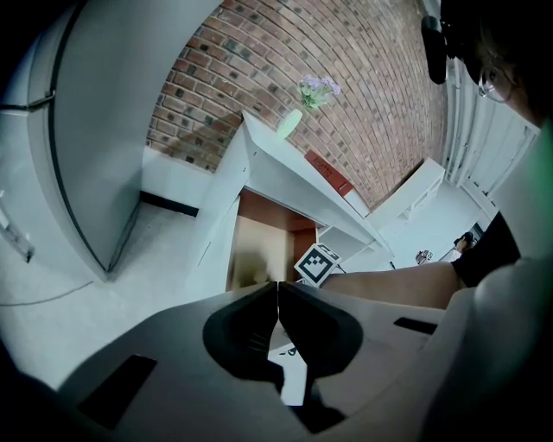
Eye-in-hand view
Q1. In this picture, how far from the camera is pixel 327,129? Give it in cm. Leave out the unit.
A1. 71.1

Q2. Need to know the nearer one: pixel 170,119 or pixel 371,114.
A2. pixel 170,119

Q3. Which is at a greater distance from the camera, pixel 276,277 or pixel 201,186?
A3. pixel 201,186

